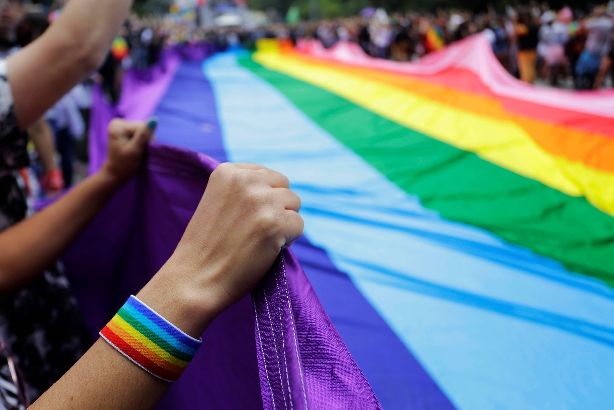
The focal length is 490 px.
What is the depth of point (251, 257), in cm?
38.6
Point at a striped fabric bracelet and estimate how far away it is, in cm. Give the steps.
Position in the image: (150, 340)
Edge pixels: (113, 316), (187, 364)
Apparent span = √((187 − 113)² + (364 − 316)²) = 88 px
Physical span ≈ 6.5 cm
Distance from the camera = focal length × physical span ÷ apparent span = 490 × 6.5 ÷ 88 = 36.2 cm
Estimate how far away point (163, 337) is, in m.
0.36
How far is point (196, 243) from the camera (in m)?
0.39
